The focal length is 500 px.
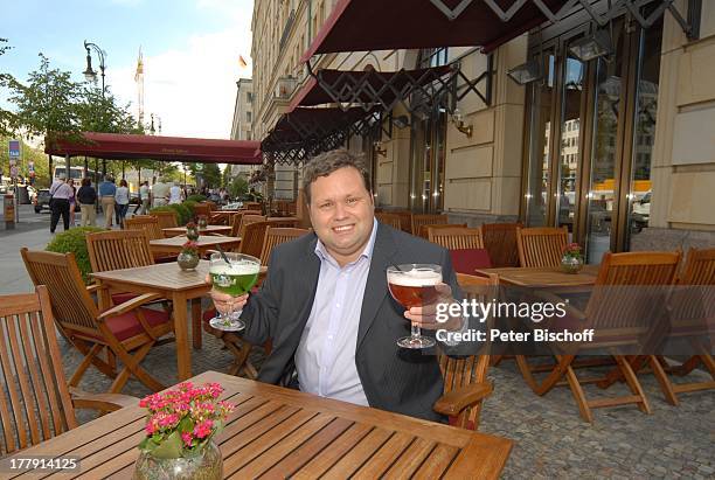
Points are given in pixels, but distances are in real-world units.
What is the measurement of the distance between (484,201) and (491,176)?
455 mm

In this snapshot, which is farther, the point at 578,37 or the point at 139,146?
the point at 139,146

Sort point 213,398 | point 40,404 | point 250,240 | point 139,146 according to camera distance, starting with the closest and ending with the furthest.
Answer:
point 213,398 → point 40,404 → point 250,240 → point 139,146

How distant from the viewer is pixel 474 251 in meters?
4.92

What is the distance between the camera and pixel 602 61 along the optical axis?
642cm

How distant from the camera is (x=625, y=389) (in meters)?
4.02

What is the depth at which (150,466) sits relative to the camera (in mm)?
994

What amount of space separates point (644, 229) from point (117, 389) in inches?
206

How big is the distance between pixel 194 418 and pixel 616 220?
6283 millimetres

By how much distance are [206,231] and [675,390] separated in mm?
6698

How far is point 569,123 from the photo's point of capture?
7070mm

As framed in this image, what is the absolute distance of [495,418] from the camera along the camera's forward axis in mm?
3451

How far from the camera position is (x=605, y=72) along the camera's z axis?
638cm

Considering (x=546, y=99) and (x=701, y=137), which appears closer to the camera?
(x=701, y=137)

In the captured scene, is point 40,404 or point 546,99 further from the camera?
point 546,99

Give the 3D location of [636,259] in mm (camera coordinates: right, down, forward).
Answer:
(1722, 123, 3090)

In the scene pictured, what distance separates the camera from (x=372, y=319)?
1.91 m

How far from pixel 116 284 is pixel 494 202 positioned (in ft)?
20.2

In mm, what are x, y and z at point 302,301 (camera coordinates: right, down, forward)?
(-229, 256, 2064)

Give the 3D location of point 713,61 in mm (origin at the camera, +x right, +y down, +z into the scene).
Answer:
(3332, -1674, 4684)

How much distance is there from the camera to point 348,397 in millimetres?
1982

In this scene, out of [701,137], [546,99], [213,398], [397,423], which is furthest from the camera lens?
[546,99]

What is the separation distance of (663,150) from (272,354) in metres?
4.93
